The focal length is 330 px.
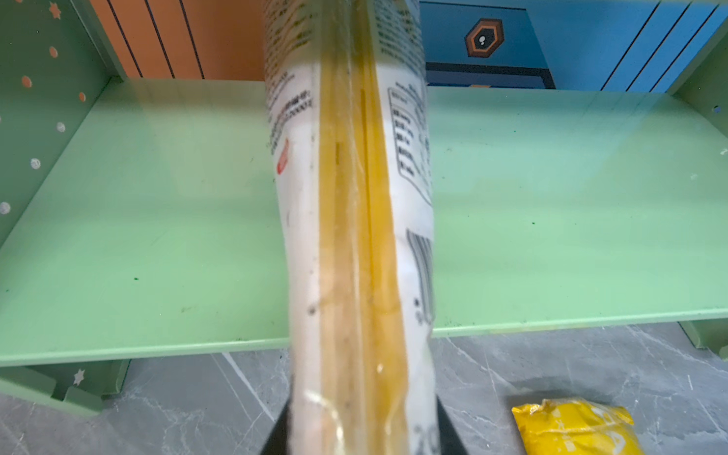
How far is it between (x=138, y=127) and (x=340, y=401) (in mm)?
238

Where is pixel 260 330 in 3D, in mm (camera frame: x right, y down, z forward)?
(-48, 44, 158)

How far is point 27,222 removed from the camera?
0.576 feet

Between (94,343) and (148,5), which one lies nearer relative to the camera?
(94,343)

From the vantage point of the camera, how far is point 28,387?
17.5cm

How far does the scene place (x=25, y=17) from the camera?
175 millimetres

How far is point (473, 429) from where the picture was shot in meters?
0.257

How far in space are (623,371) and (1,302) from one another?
41.8 cm

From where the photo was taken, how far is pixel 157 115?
228 millimetres

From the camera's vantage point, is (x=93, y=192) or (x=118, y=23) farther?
(x=118, y=23)

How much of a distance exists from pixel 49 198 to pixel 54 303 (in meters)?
0.066

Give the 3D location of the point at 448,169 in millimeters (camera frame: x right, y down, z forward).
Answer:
(57, -38, 224)

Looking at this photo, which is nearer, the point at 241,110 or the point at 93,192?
the point at 93,192

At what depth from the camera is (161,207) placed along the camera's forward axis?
0.618ft

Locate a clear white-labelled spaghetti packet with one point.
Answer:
(351,216)

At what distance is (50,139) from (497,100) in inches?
12.45

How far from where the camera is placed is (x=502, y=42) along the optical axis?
1.254 feet

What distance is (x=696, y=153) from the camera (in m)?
0.258
